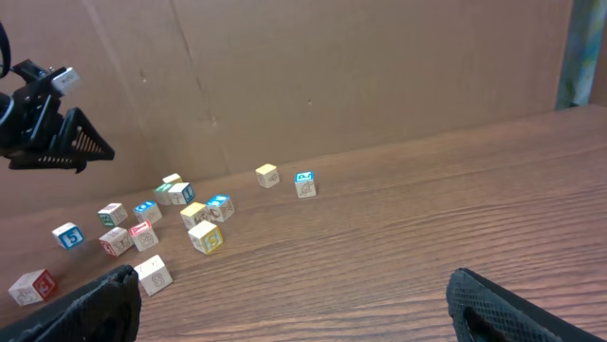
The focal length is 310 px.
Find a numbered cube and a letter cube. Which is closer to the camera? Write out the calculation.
Numbered cube: at (34, 286), depth ≈ 39.1 cm
Letter cube: at (117, 241), depth ≈ 44.9 cm
Compare the depths: 39.1 < 44.9
Closer to the camera: numbered cube
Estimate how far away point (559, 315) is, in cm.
24.5
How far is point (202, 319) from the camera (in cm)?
31.9
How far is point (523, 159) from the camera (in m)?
0.457
